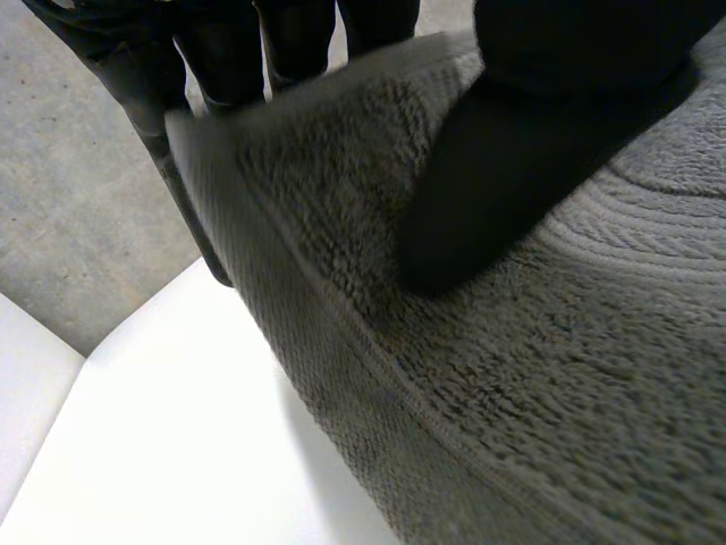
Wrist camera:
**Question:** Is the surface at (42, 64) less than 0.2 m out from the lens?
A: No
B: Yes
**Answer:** A

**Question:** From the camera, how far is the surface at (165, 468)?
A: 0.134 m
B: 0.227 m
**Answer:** B

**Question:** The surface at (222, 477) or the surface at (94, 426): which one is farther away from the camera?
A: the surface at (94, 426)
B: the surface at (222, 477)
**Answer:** A

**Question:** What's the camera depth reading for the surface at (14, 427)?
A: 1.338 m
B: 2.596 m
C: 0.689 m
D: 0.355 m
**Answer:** D

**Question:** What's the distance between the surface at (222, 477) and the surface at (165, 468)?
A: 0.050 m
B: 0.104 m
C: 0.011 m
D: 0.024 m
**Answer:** A

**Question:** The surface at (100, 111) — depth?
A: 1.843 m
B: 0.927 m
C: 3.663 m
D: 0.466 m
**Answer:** D

